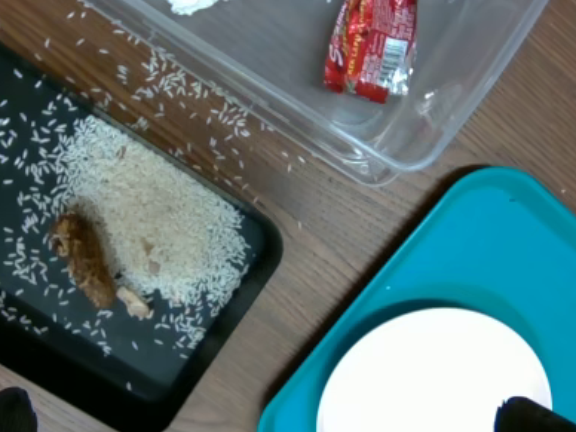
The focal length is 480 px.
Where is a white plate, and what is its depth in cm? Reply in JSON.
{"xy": [422, 382], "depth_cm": 38.7}
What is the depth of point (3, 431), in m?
0.085
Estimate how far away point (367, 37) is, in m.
0.321
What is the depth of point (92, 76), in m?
0.340
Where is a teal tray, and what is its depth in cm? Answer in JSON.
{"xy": [501, 257], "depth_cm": 37.8}
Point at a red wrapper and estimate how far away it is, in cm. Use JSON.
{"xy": [373, 37], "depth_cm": 32.1}
